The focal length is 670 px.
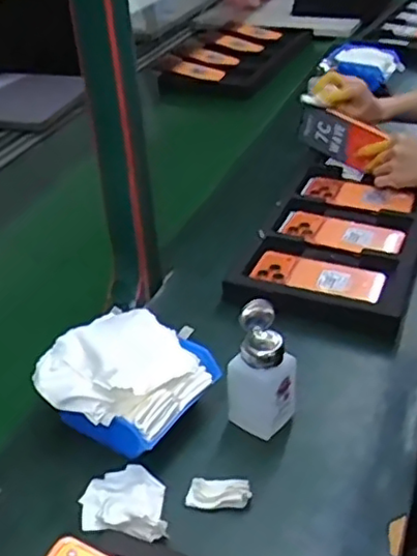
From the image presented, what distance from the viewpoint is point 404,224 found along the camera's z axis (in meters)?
0.977

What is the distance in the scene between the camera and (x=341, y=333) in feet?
2.581

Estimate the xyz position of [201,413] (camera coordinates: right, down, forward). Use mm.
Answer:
(-8, 148, 720)

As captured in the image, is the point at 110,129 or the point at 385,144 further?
the point at 385,144

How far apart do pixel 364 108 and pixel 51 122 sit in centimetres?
58.4

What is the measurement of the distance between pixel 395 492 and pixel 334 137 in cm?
67.8

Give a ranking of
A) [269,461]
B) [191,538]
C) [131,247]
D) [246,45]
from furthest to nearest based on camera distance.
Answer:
[246,45] > [131,247] > [269,461] > [191,538]

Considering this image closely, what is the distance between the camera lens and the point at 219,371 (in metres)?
0.670

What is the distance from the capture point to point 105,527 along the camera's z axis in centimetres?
56.3

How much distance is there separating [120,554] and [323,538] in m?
0.176

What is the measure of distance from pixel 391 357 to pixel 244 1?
1506mm

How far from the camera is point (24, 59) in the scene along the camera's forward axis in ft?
5.266

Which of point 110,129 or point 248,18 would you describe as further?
point 248,18

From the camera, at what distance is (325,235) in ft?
3.085

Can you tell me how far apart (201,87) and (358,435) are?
111.1cm

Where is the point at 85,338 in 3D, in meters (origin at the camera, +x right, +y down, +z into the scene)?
(-0.120, 0.059, 0.653)

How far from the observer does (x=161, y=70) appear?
1.575 meters

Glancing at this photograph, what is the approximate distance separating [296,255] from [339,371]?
9.15 inches

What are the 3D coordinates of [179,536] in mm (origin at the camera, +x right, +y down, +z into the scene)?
(-25, 222, 560)

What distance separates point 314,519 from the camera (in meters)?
0.580

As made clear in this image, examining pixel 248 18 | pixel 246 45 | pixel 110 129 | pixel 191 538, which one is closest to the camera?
pixel 191 538

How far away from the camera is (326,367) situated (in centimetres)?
73.3

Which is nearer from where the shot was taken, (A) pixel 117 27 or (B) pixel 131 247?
(A) pixel 117 27
